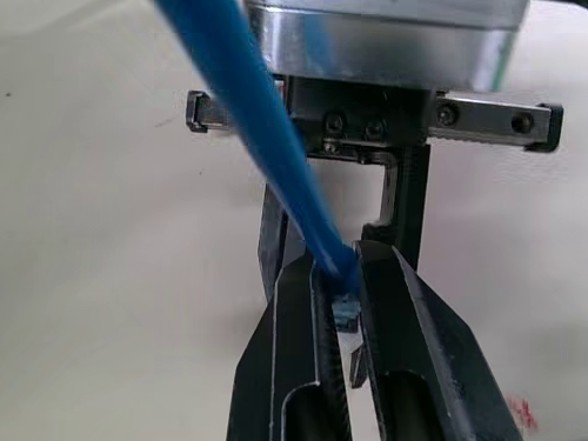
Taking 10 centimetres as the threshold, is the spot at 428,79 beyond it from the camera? no
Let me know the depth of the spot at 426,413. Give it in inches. roughly 2.3 inches
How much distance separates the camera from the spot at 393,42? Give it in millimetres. roughly 80 millimetres
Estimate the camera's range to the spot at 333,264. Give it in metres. roughly 0.082 metres
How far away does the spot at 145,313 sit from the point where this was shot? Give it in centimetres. roughly 18.4 centimetres
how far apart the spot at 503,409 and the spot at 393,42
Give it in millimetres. roughly 60 millimetres
